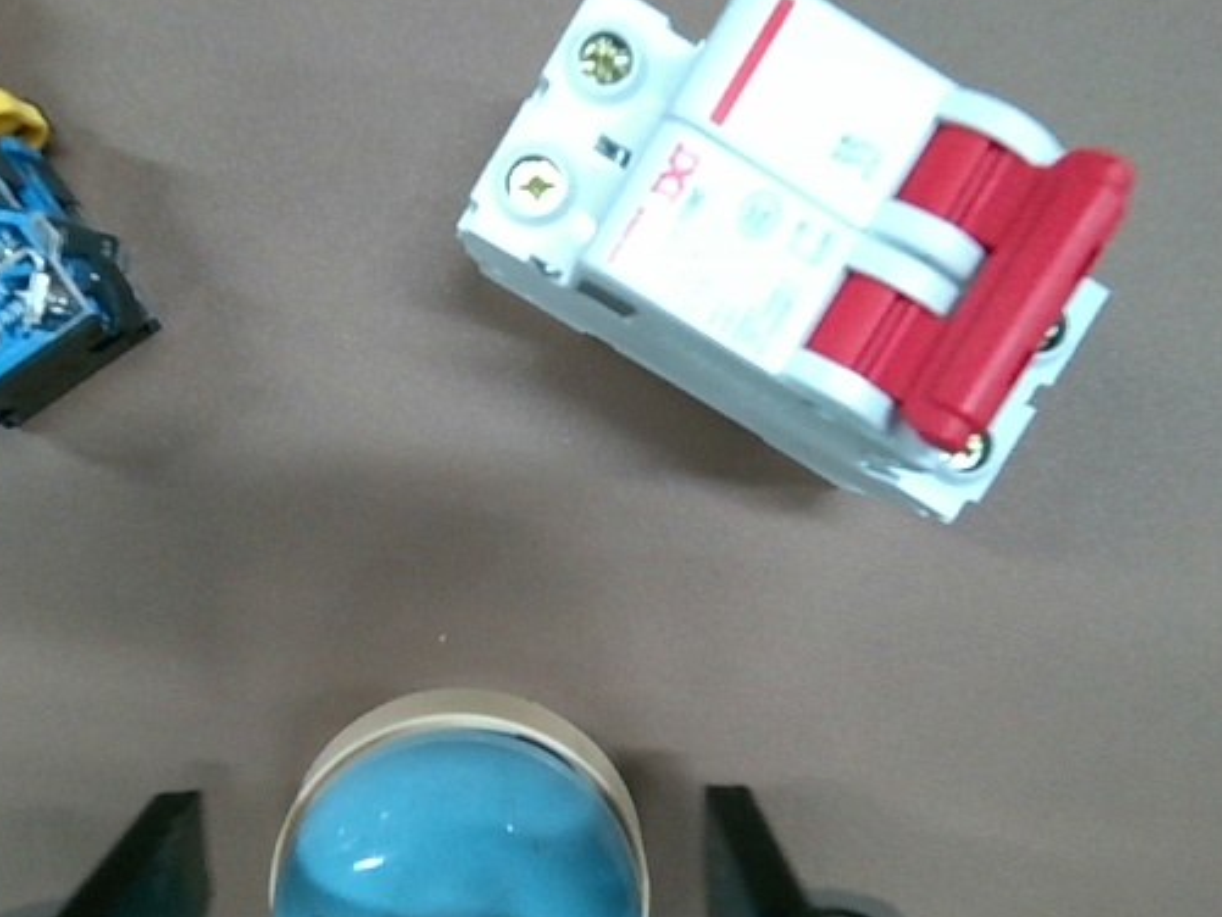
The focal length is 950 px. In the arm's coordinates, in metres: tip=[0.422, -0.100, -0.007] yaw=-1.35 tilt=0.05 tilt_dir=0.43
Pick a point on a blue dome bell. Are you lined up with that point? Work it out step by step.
Blue dome bell: at (457, 888)
Spot straight below the gripper: (453, 815)
Offset right in the image ≈ 0.002 m
Offset up in the image ≈ 0.002 m
Image right, in the arm's axes = (cos(yaw), sin(yaw)) = (cos(-1.35), sin(-1.35)) = (0.219, -0.976)
Image up, in the arm's axes = (-sin(yaw), cos(yaw)) = (0.976, 0.219)
Move = offset right * image right + offset up * image up = 0.002 * (0.219, -0.976) + 0.002 * (0.976, 0.219) = (0.002, -0.002) m
Target = tip + move = (0.422, -0.100) + (0.002, -0.002) = (0.424, -0.102) m
Distance to move = sqrt(0.002^2 + (-0.002)^2) = 0.003 m
Lined up (within 0.02 m)? 0.003 < 0.02, so yes
